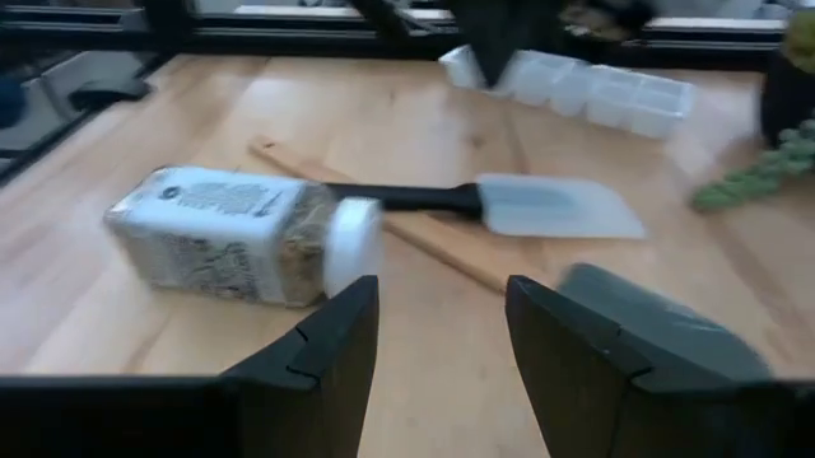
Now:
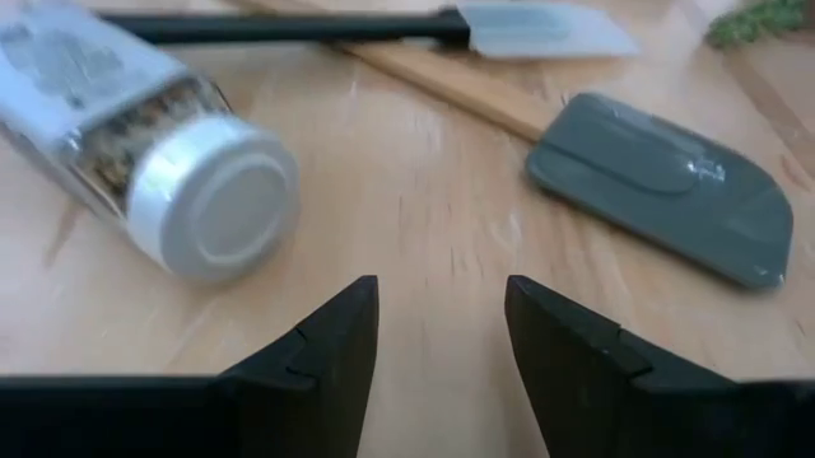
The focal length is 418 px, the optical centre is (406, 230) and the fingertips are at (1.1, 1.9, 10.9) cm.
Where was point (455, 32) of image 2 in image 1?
[470, 208]
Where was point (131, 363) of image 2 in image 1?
out of view
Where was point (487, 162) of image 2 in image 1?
[486, 321]
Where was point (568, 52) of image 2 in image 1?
[580, 234]
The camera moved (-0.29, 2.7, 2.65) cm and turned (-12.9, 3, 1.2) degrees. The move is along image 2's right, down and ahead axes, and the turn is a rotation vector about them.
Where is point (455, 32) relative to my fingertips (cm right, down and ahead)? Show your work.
In image 1: (470, 208)
Lens distortion: small
Without the rotation = (470, 208) rotated by (12.9, -3, -1.2) degrees = (448, 110)
Disparity in y = 110 - 32 = 78 px
Pixels from centre = 110 - 230 = -120 px
Depth = (focal length · move down - pixels from centre · move ahead) / disparity = (418 · 2.7 - (-120) · 2.65) / 78 = (1128.6 - (-318)) / 78 = 1446.6 / 78 = 18.5 cm
Right of the camera = (x - centre x) · depth / focal length = (455 - 406) · 18.5 / 418 = 2.2 cm
Down from the camera = (y - centre y) · depth / focal length = (32 - 230) · 18.5 / 418 = -8.8 cm
Offset = (right, down, depth) - fingertips = (2.2, -8.8, 18.5) - (1.1, 1.9, 10.9) = (1.1, -10.7, 7.6) cm
Between the fingers? no
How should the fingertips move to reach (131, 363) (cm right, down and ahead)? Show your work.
In image 1: out of view, so can't triangulate
Depth ≈ 10.7 cm
Right of the camera = (x - centre x) · depth / focal length = (131 - 406) · 10.7 / 418 = -7.0 cm
Down from the camera = (y - centre y) · depth / focal length = (363 - 230) · 10.7 / 418 = 3.4 cm
Offset = (right, down, depth) - fingertips = (-7.0, 3.4, 10.7) - (1.1, 1.9, 10.9) = (-8.1, 1.5, -0.2) cm
Between the fingers? no
